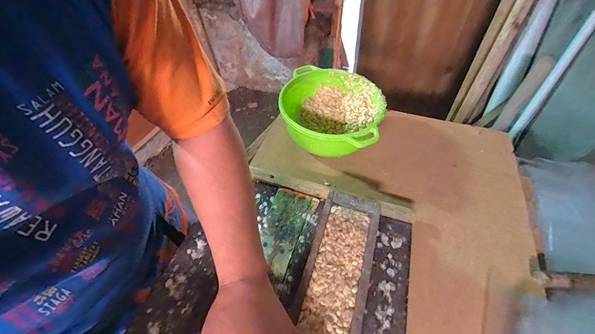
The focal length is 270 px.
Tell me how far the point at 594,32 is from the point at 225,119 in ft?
3.24

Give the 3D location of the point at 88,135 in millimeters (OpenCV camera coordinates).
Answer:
(-160, -25, 204)

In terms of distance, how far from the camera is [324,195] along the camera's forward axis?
1.544 ft

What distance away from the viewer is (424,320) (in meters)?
0.38

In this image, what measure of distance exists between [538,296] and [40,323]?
59.3 cm

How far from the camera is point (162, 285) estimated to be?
0.38 m

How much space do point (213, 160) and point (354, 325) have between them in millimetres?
262

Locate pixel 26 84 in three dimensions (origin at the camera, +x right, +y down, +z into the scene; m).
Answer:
(-0.161, -0.049, 0.159)

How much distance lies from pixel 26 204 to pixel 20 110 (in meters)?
0.07

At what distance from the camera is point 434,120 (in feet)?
2.07

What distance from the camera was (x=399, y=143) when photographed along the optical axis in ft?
1.94

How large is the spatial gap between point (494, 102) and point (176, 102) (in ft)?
4.16

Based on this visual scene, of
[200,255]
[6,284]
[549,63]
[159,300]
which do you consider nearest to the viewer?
[6,284]

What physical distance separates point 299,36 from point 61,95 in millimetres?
1597

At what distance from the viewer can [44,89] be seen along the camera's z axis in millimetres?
167

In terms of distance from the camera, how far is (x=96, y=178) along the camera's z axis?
228 mm

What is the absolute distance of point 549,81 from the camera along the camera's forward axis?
2.796 feet

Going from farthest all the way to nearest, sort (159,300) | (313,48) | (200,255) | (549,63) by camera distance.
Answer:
(313,48) → (549,63) → (200,255) → (159,300)

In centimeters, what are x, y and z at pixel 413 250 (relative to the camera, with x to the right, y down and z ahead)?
(18.9, 13.7, 43.5)

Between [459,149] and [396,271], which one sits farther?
[459,149]

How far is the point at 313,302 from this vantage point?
33.7cm

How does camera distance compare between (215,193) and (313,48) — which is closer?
(215,193)

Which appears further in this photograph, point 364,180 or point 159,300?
point 364,180
